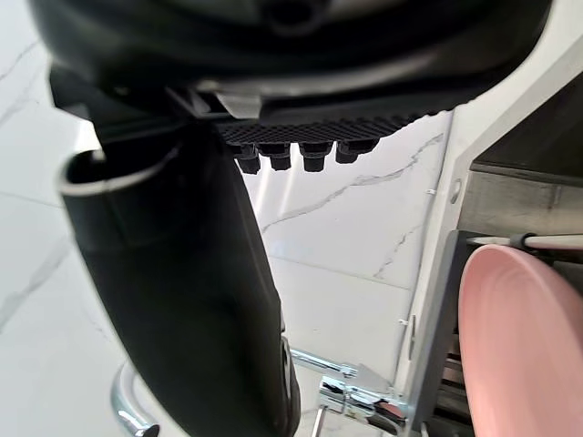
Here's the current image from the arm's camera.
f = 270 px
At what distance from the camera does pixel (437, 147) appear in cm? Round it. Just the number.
42
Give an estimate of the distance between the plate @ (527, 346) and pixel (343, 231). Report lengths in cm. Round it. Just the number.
30
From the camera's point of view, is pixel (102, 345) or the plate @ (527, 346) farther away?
pixel (102, 345)
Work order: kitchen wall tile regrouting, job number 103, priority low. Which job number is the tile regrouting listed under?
Job number 103
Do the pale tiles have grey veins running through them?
Yes, they do.
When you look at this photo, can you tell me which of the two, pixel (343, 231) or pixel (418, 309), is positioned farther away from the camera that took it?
pixel (343, 231)
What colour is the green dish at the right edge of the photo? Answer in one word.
Pink
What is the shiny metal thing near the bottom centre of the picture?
It is a chrome faucet.
